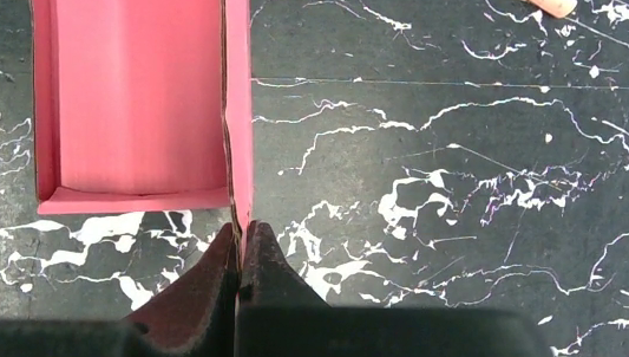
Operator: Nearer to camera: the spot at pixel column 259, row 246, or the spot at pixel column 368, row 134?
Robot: spot at pixel column 259, row 246
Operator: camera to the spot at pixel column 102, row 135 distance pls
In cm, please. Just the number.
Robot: 20.8
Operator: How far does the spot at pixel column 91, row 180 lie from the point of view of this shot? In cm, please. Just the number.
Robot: 20.7
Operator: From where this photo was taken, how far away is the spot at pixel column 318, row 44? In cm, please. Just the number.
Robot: 24.2
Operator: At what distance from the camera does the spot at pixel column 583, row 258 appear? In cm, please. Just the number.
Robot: 30.7
